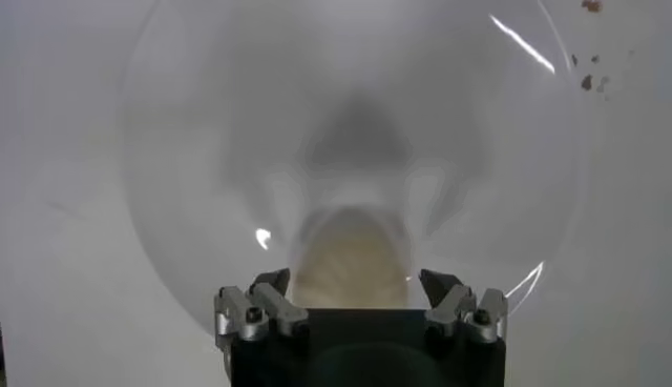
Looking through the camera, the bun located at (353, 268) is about 10.2 in away.
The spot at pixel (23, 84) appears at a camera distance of 9.5 in.
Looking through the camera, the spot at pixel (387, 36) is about 9.7 in away.
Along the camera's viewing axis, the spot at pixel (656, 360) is 10.8 in out.
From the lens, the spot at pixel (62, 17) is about 9.4 in away.
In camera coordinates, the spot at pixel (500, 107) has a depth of 10.0 in.
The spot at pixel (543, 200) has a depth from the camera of 10.4 in.
